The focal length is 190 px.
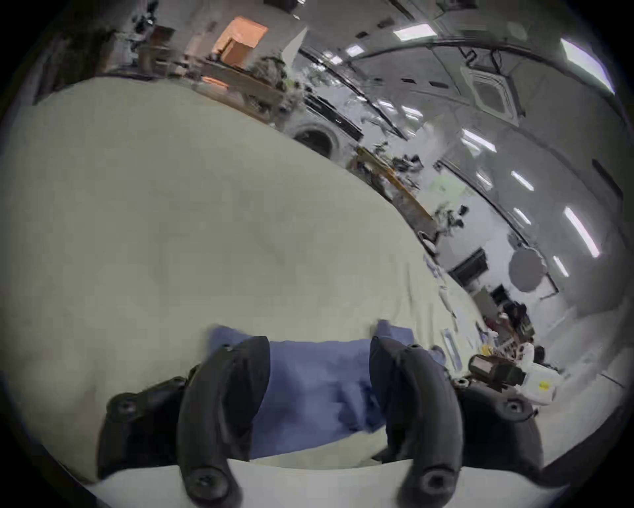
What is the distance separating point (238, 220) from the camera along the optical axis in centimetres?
27.2

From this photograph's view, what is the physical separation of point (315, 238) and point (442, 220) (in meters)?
4.306

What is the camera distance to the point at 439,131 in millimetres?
4891

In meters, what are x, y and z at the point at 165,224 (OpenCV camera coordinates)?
(-0.187, -0.037, 0.183)

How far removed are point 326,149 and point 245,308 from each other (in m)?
1.568

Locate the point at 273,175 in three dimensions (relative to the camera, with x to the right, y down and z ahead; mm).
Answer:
(-111, -200, 443)

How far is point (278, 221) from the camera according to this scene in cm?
33.6

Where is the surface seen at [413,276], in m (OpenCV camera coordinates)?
(0.347, 0.079, 0.620)

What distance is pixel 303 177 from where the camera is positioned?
0.560m

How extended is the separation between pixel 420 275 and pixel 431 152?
7282 mm

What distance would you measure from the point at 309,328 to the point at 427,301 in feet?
1.654

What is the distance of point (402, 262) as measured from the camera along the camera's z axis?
632 mm

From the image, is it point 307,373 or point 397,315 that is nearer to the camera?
point 307,373

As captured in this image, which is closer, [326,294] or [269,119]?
[326,294]

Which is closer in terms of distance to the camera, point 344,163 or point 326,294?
point 326,294

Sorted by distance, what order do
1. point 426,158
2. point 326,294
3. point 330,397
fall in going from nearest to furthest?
point 330,397
point 326,294
point 426,158

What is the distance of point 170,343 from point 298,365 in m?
0.134

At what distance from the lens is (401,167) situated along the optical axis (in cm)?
403.4

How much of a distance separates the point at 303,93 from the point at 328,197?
3.846 feet

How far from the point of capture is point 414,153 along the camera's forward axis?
559.7 centimetres

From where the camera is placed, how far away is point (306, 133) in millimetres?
1295

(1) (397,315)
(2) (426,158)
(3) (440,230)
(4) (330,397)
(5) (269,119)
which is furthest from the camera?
(2) (426,158)

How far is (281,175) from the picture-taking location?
1.537ft
